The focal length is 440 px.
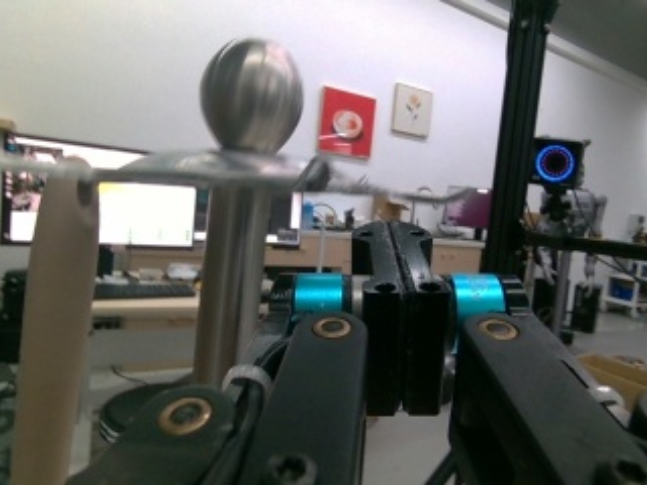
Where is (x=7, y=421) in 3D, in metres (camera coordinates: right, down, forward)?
(-0.981, 0.556, 1.408)

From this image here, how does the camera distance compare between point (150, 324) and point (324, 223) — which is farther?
point (324, 223)

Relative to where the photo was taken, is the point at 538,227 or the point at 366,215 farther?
the point at 366,215

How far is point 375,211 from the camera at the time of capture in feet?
11.217

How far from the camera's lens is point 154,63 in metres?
2.674

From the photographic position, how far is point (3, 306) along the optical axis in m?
2.421

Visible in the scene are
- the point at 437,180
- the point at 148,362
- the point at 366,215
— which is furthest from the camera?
the point at 437,180

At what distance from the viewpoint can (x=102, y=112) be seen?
2596 millimetres

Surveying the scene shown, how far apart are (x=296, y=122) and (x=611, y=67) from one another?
5855 millimetres

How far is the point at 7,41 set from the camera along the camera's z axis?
7.807 ft

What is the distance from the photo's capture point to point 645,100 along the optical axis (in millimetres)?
4985

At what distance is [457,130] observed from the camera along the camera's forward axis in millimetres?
3689

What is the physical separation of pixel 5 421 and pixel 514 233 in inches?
65.77

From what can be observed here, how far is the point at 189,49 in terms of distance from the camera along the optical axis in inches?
108.09

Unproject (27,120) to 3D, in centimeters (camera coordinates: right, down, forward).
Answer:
(-160.8, -66.7, 245.7)

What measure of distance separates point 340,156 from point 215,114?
3.262m

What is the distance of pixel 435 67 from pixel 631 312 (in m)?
3.894
